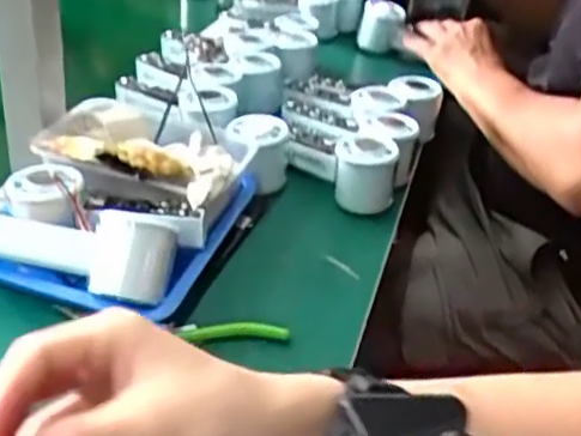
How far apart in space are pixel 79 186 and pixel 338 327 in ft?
0.738

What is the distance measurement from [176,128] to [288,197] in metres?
0.126

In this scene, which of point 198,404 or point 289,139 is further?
point 289,139

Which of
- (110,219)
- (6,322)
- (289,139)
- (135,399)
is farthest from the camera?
(289,139)

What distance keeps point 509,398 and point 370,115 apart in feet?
1.286

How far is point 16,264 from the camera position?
0.487 m

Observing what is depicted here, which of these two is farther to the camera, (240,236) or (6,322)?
(240,236)

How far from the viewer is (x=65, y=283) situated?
1.613 ft

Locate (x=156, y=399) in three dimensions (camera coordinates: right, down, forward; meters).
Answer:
(-0.056, 0.076, 0.291)

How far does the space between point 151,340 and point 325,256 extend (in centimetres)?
32.7

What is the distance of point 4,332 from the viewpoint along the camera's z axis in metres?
0.533

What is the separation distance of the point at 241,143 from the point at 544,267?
0.423m

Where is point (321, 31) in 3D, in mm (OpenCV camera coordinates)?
(46, -276, 1041)

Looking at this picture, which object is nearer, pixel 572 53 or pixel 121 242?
pixel 121 242

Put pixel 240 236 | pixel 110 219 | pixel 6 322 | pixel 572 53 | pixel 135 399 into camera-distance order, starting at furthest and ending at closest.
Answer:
1. pixel 572 53
2. pixel 240 236
3. pixel 6 322
4. pixel 110 219
5. pixel 135 399

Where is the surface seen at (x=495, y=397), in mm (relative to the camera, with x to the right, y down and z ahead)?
(116, 102, 405)

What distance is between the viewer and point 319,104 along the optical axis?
0.793 metres

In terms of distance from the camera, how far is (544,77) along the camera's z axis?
2.943 ft

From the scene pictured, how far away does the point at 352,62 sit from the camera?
107.1cm

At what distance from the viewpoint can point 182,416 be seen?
0.294 m

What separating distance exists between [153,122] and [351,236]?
21.6cm

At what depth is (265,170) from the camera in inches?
25.75

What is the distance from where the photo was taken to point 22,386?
0.281m
